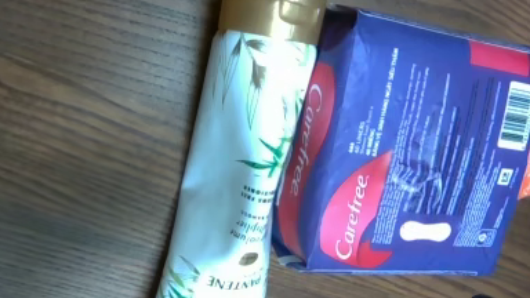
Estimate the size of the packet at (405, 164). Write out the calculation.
Physical size ≈ 11.8 cm
Edges: (381, 272), (437, 27)
Apparent size = √((437 − 381)² + (272 − 27)²) = 251 px
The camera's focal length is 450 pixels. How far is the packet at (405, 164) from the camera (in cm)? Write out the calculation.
Distance from the camera = focal length × physical size / apparent size = 450 × 11.8 / 251 = 21.2 cm
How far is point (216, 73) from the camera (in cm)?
20.1
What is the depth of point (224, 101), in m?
0.199
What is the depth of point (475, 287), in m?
0.310
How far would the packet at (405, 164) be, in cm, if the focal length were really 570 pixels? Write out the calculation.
Distance from the camera = focal length × physical size / apparent size = 570 × 11.8 / 251 = 26.8 cm
